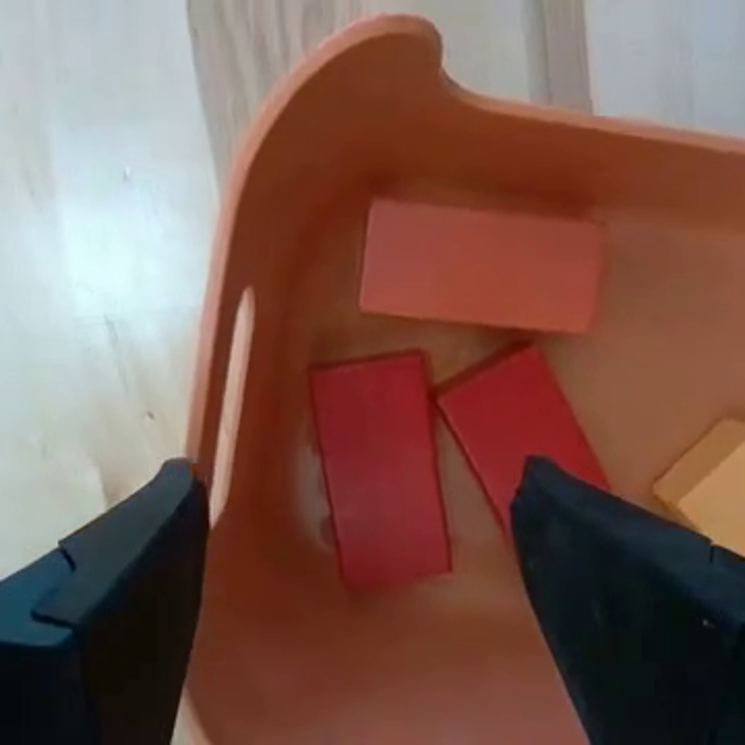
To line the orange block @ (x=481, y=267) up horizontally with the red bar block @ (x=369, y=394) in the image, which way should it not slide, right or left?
right

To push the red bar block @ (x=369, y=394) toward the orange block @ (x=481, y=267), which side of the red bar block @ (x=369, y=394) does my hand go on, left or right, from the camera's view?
left

